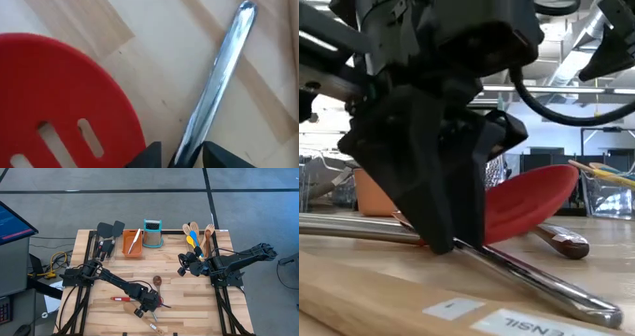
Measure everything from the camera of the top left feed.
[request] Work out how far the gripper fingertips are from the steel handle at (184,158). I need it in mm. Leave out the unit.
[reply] 4
